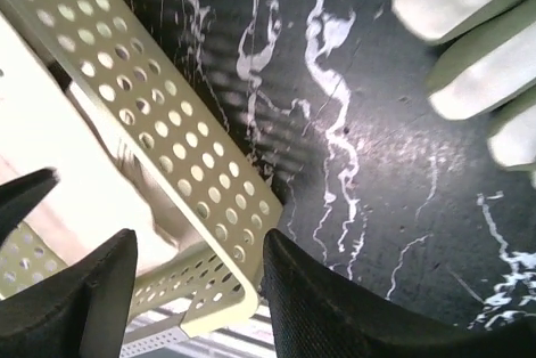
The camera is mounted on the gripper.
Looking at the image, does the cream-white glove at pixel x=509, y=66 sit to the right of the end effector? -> Yes
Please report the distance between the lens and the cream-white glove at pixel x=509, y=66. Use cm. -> 18.2
